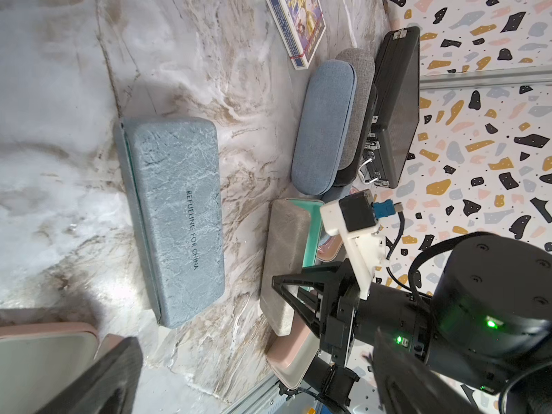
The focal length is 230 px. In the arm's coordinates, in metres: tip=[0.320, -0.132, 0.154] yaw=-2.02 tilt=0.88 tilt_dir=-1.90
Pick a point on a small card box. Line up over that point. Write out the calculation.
Small card box: at (298, 29)
Where the gripper would land: (116, 239)
Gap right in the picture ≈ 0.206 m
Gap up in the picture ≈ 0.164 m
Picture right, in the arm's axes = (cos(yaw), sin(yaw)) = (cos(-2.02), sin(-2.02)) = (-0.434, -0.901)
Picture up, in the arm's axes = (-sin(yaw), cos(yaw)) = (0.901, -0.434)
Move = gap right × picture right + gap up × picture up = 0.206 × (-0.434, -0.901) + 0.164 × (0.901, -0.434) = (0.058, -0.257) m
New position = tip + move = (0.320, -0.132) + (0.058, -0.257) = (0.378, -0.389) m
Length of the move = √(0.058² + (-0.257)²) = 0.263 m
Lined up to begin with (within 0.02 m)? 0.263 ≥ 0.02, so no
